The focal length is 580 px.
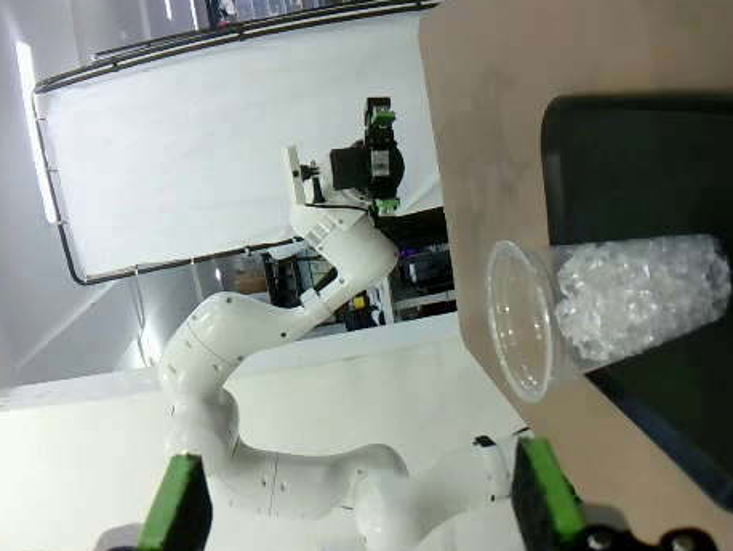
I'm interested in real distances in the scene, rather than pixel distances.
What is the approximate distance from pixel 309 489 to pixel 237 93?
5.786ft

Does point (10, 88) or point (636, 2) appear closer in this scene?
point (636, 2)

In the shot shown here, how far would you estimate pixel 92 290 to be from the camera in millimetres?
3539

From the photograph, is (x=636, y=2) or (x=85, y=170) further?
(x=85, y=170)

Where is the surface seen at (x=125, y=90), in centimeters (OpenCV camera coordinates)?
(-100.2, -78.6, 217.6)

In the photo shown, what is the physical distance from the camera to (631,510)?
0.485 metres

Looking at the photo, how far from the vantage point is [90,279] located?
236.2 centimetres

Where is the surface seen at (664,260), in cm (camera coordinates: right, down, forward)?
(17.5, -0.9, 30.4)

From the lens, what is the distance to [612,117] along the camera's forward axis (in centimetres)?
41.9

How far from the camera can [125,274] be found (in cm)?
238.7

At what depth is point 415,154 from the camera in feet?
7.626

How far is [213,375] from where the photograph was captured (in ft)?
2.723

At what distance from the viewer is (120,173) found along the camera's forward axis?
7.385 feet

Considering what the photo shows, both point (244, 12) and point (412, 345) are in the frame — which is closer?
point (412, 345)

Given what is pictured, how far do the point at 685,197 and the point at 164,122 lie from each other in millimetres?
2216

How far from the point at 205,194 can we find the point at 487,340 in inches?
66.39

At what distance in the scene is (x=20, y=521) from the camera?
205.9cm

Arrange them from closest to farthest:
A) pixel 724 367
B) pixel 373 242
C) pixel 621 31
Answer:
pixel 724 367
pixel 621 31
pixel 373 242

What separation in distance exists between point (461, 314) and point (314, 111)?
1.460 m

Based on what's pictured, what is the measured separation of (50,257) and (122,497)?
5.436 ft

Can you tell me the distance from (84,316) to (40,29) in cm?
193.2

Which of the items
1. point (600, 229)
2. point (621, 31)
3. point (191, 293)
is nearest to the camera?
point (621, 31)

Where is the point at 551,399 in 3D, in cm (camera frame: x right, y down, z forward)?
(22.8, 15.0, 66.8)
